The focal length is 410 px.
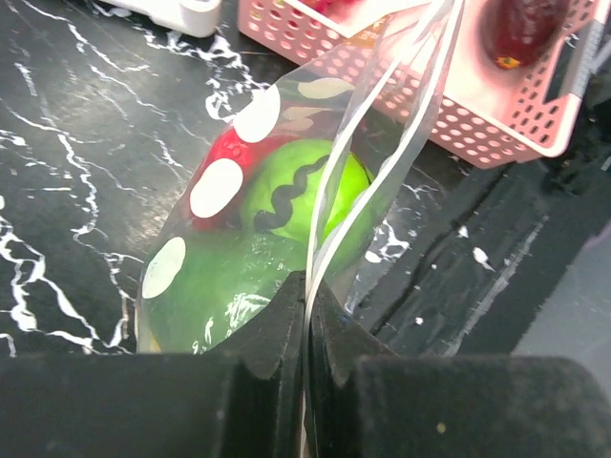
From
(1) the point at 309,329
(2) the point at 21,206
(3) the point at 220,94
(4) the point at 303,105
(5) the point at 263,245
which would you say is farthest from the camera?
(3) the point at 220,94

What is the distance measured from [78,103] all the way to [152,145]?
6.2cm

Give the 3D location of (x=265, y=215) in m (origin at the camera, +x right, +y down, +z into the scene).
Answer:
(-0.015, -0.005, 0.163)

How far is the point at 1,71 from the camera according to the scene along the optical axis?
311 millimetres

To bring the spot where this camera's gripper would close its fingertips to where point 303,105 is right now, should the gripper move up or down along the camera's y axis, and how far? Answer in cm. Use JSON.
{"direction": "up", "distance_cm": 7.5}

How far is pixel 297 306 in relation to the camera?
10.8cm

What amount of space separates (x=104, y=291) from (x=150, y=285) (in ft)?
0.553

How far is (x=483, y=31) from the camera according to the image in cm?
40.5

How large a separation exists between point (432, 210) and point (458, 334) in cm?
11.9

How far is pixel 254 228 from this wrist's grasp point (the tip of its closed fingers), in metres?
0.031

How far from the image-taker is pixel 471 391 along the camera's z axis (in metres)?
0.031

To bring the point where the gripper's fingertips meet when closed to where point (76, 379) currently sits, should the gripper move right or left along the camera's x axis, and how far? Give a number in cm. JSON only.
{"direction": "left", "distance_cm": 1.9}

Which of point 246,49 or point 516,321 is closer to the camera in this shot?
point 246,49

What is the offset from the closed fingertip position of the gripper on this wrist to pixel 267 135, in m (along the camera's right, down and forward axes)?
(-0.017, -0.061, 0.035)

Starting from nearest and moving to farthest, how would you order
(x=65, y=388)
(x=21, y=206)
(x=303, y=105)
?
(x=65, y=388) < (x=303, y=105) < (x=21, y=206)

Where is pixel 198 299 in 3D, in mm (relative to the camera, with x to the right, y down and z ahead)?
(-39, 26, 152)

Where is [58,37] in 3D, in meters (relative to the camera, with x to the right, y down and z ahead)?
(-0.192, -0.149, 0.323)

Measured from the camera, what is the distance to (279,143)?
7.08 inches

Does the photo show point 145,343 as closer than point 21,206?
Yes

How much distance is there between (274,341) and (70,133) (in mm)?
307

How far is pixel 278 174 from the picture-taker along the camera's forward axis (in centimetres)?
17.2

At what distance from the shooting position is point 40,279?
0.302m

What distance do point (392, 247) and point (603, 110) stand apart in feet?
0.878

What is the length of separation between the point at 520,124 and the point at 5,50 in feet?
1.425

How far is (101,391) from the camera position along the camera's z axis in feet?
0.104

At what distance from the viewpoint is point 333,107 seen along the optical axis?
0.180 m
